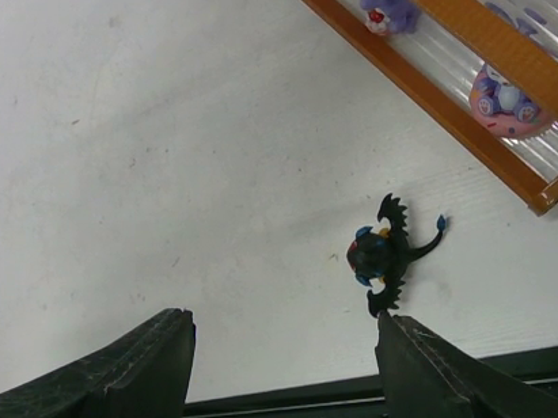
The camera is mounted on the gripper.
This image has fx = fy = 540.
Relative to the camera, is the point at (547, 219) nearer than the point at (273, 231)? Yes
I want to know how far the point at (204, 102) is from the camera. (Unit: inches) Around 21.7 inches
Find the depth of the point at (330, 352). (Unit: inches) Around 19.0 inches
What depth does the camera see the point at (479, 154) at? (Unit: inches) Around 15.7 inches
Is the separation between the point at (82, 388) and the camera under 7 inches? Yes
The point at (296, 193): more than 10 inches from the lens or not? Yes
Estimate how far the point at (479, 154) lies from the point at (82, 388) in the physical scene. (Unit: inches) Around 14.9 inches
